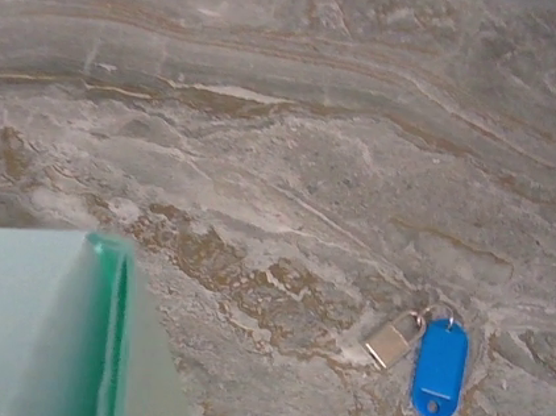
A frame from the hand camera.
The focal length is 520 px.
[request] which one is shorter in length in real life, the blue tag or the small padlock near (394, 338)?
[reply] small padlock
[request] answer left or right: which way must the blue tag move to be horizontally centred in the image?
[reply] left
